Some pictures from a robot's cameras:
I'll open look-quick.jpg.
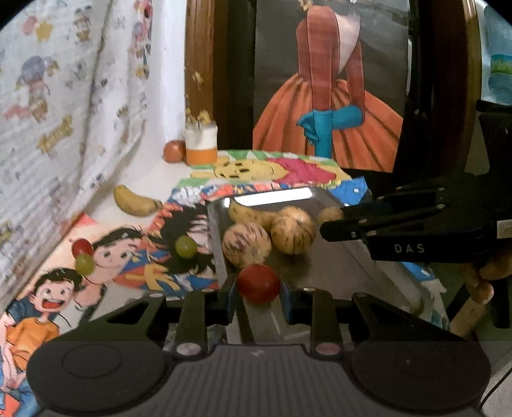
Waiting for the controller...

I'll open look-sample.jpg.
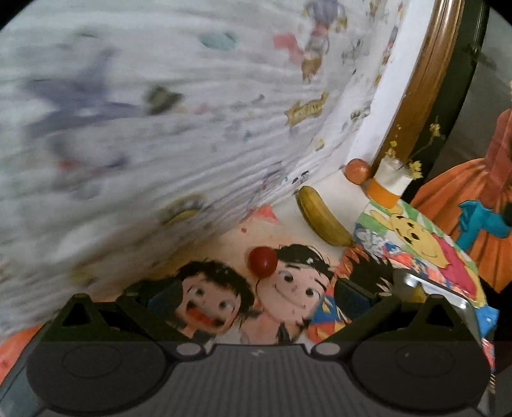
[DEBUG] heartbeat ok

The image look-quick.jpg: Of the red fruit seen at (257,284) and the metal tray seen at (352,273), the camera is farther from the metal tray.
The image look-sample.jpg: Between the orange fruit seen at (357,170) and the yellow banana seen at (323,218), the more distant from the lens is the orange fruit.
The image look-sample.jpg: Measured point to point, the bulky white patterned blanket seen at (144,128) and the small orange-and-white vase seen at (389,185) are 19.3 in apart.
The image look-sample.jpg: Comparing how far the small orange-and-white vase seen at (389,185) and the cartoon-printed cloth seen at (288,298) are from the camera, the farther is the small orange-and-white vase.
